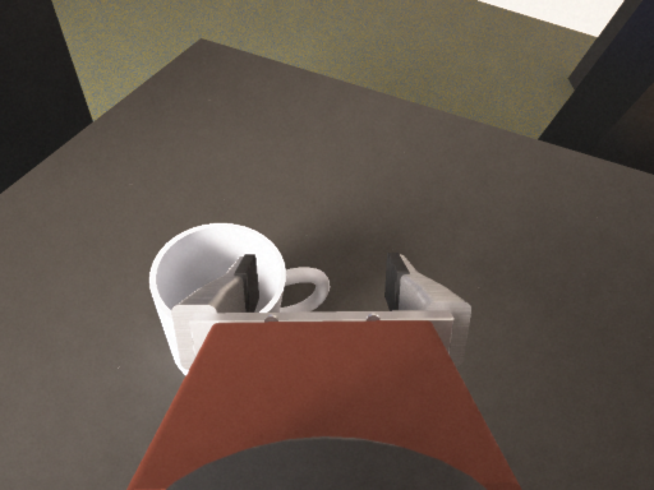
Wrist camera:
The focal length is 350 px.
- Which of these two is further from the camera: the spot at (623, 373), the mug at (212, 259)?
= spot at (623, 373)
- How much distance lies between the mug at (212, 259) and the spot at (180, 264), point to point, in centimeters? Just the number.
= 2.4
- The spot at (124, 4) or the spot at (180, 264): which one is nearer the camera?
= spot at (180, 264)
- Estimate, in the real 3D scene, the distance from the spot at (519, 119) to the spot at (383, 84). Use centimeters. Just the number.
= 82.6
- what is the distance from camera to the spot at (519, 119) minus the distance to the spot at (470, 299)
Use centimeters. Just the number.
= 174.2
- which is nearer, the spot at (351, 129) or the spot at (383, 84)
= spot at (351, 129)
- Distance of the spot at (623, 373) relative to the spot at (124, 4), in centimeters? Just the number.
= 266.6
